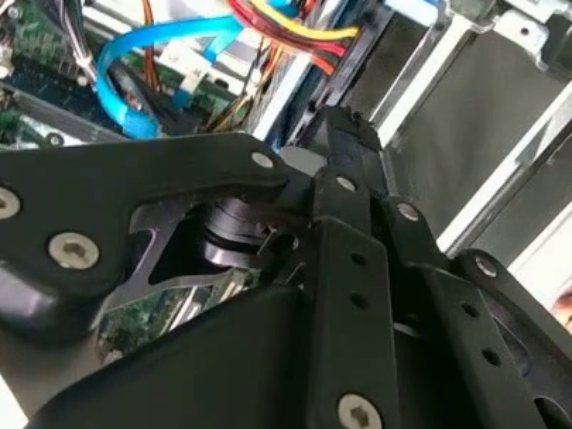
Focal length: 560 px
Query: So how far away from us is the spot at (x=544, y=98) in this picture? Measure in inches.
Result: 8.4 inches
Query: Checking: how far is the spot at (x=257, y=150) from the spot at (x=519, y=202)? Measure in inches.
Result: 4.5 inches
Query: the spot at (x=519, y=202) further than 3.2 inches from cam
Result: Yes
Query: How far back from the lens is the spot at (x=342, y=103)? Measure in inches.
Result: 7.8 inches
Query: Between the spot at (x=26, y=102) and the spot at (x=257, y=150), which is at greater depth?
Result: The spot at (x=26, y=102)
